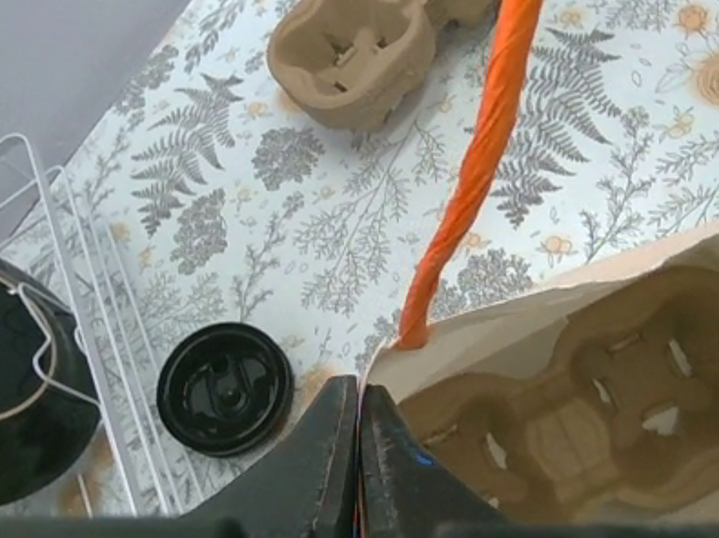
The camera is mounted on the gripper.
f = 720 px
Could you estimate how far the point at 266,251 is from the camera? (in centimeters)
The point at 266,251 sits about 54.0 centimeters away.

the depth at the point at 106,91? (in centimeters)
Roughly 67.7 centimeters from the viewpoint.

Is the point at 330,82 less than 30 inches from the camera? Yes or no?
yes

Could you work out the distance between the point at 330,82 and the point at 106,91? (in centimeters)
~25.8 centimeters

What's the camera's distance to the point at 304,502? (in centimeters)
Roughly 8.1 centimeters.

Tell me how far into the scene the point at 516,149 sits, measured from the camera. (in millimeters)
Approximately 494 millimeters.

